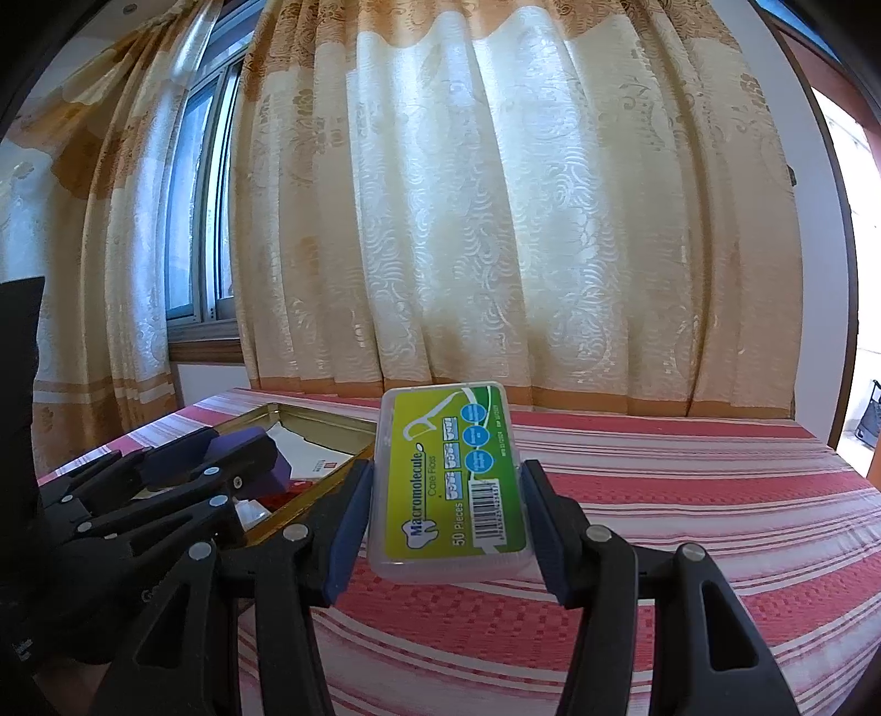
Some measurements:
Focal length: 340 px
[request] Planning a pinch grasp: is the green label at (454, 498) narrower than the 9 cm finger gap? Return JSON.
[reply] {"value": true}
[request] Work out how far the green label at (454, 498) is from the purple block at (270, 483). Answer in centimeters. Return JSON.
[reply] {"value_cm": 10.8}
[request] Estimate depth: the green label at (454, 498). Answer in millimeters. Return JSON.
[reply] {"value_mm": 103}
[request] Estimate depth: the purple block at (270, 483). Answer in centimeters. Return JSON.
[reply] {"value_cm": 15.3}
